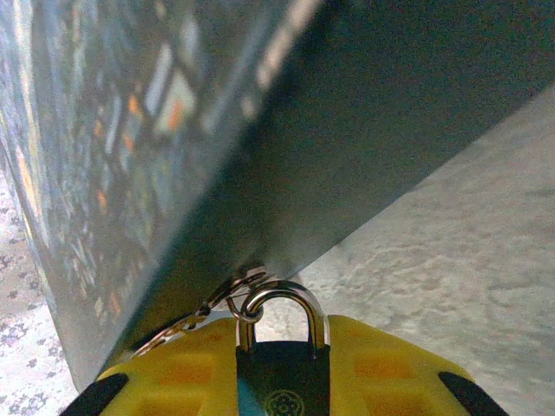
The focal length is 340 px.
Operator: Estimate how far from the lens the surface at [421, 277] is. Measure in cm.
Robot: approx. 9.4 cm
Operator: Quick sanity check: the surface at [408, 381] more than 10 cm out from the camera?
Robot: no
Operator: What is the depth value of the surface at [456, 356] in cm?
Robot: approx. 9.1 cm
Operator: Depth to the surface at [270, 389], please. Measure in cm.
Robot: approx. 7.7 cm
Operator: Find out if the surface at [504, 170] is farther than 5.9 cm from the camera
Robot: yes
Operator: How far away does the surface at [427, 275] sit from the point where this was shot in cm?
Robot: approx. 9.2 cm
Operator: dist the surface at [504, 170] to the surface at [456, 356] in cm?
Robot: approx. 5.2 cm
